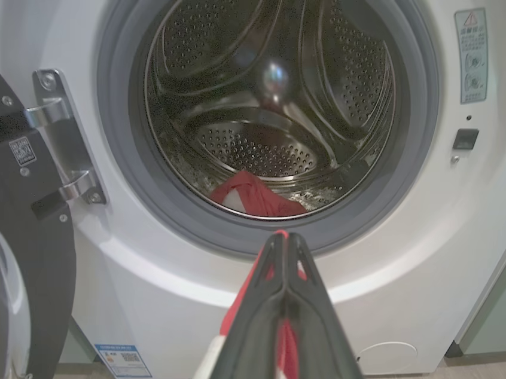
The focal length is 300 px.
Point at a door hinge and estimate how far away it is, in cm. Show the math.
Location: (49, 117)
Endpoints: (35, 72), (79, 197)
Span in the image = sqrt((79 - 35)^2 + (197 - 72)^2) = 133 px
Physical span: about 12.0 cm
Depth = focal length * physical span / span in the image = 300 * 12.0 / 133 = 27.1 cm
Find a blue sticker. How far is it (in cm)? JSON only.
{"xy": [121, 357], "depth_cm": 49.0}
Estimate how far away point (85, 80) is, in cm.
26.2
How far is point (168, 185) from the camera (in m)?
0.361
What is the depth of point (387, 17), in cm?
23.8
